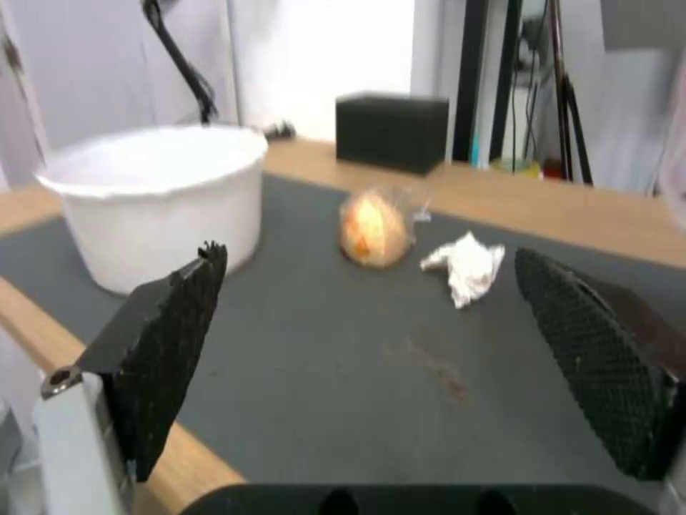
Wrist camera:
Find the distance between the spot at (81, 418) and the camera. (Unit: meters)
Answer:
About 0.065 meters.
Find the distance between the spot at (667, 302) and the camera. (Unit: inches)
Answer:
Maybe 13.1 inches.
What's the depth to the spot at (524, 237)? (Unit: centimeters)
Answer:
Approximately 43.8 centimeters.
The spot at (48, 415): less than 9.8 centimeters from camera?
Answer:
Yes.
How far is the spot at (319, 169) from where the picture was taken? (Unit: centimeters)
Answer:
Roughly 70.1 centimeters.
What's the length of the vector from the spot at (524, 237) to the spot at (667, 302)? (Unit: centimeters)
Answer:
Looks like 14.4 centimeters.
